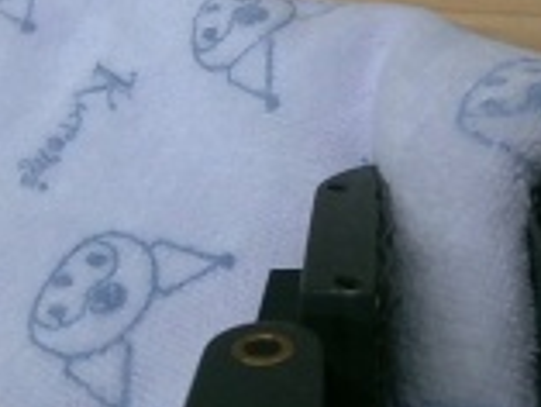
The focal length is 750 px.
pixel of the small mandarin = not in frame
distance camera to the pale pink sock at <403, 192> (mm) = not found
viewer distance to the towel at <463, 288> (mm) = 81
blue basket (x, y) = no blue basket in this image
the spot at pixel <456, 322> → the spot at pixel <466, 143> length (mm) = 21
